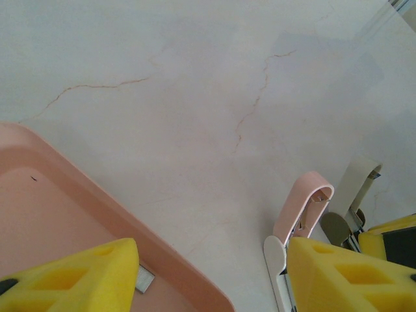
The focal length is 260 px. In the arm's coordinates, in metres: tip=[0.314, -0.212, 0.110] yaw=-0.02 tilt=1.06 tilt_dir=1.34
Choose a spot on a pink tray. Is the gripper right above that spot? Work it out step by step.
Pink tray: pixel (58, 188)
Where the gripper would land: (173, 274)
Gap right in the image: about -0.076 m
Gap up in the image: about 0.052 m
Image right, in the arm's axes = (cos(yaw), sin(yaw)) = (cos(-0.02), sin(-0.02)) = (1.000, -0.020)
Image up, in the arm's axes = (-sin(yaw), cos(yaw)) = (0.020, 1.000)
Move = gap right * image right + gap up * image up = -0.076 * (1.000, -0.020) + 0.052 * (0.020, 1.000) = (-0.075, 0.054) m
Goal = tip + move = (0.314, -0.212) + (-0.075, 0.054) = (0.239, -0.158) m
Length of the move = sqrt((-0.075)^2 + 0.054^2) = 0.092 m
Lined up (within 0.02 m)? 0.092 >= 0.02, so no
